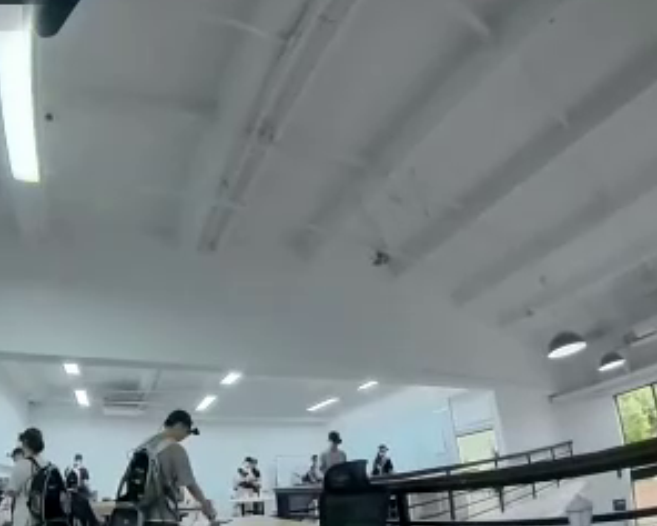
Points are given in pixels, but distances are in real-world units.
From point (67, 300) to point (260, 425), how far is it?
3.945 metres

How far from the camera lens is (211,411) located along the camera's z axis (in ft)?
15.721

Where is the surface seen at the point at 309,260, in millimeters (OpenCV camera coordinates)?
(-217, -31, 4000)

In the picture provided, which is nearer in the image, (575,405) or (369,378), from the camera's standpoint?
(369,378)

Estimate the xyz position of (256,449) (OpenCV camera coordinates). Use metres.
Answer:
(-1.171, 3.090, 4.904)

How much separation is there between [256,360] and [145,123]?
7.353ft

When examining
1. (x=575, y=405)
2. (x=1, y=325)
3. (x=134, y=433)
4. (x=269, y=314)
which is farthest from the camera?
(x=575, y=405)

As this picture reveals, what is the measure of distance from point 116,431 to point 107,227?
157.84 inches

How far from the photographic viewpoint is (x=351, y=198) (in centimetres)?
343.8

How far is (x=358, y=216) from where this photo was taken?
3.767m

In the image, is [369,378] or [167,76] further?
[369,378]

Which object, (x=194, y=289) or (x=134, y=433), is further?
(x=134, y=433)

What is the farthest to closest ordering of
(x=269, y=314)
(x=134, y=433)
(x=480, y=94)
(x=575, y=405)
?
(x=575, y=405) → (x=134, y=433) → (x=269, y=314) → (x=480, y=94)

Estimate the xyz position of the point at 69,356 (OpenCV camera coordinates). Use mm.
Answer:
(-2076, 635, 2141)

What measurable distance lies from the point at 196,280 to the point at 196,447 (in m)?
3.153

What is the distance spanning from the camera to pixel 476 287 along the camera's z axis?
5146 mm

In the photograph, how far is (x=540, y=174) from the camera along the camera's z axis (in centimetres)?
356.7

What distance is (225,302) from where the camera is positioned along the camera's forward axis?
3189 mm

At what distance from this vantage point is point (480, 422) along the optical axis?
201.42 inches

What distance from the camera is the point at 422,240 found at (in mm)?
4339

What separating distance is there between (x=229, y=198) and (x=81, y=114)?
1303mm

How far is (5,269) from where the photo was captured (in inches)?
86.22

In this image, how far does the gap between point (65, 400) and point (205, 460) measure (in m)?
2.794
